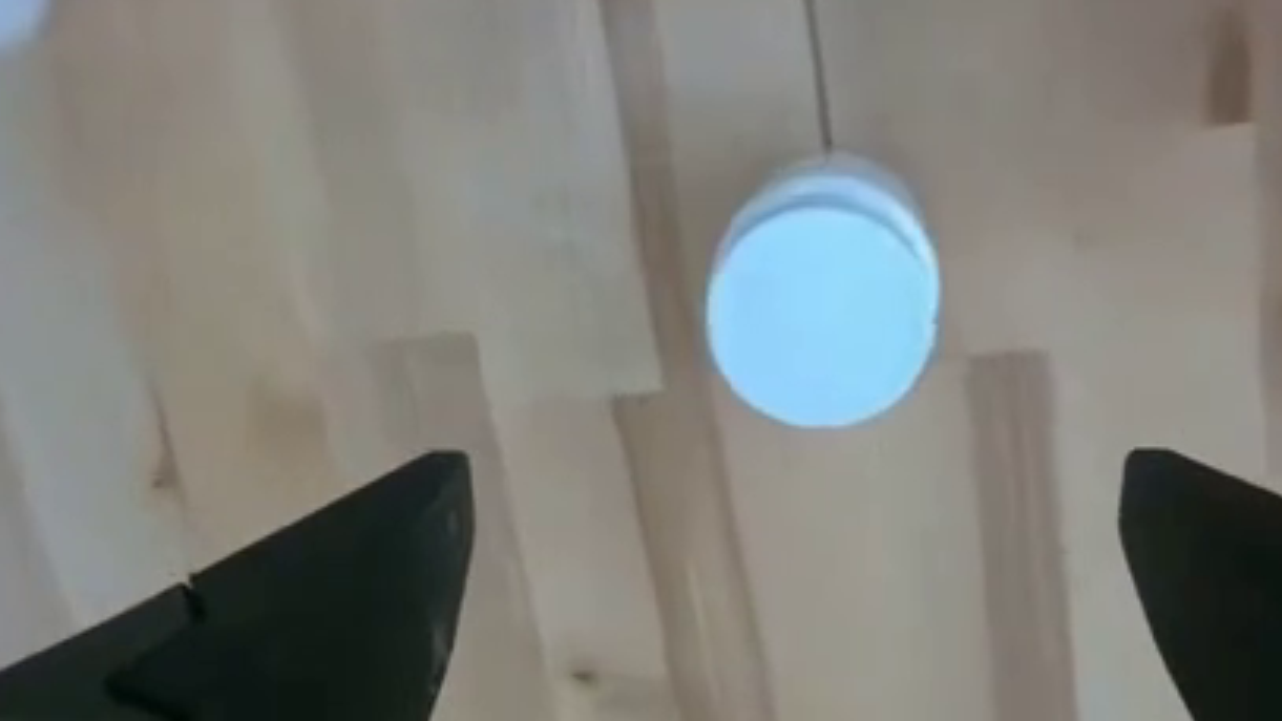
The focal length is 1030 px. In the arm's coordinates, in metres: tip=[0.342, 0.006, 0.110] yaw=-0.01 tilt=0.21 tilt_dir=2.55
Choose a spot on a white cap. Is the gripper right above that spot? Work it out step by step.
White cap: pixel (826, 284)
Where the gripper would land: (853, 366)
Offset right in the image ≈ -0.004 m
Offset up in the image ≈ 0.013 m
Image right, in the arm's axes = (cos(yaw), sin(yaw)) = (cos(-0.01), sin(-0.01)) = (1.000, -0.010)
Image up, in the arm's axes = (-sin(yaw), cos(yaw)) = (0.010, 1.000)
Move = offset right × image right + offset up × image up = -0.004 × (1.000, -0.010) + 0.013 × (0.010, 1.000) = (-0.004, 0.013) m
New position = tip + move = (0.342, 0.006) + (-0.004, 0.013) = (0.338, 0.019) m
Distance to move = √((-0.004)² + 0.013²) = 0.014 m
Lined up (within 0.02 m)? 0.014 < 0.02, so yes
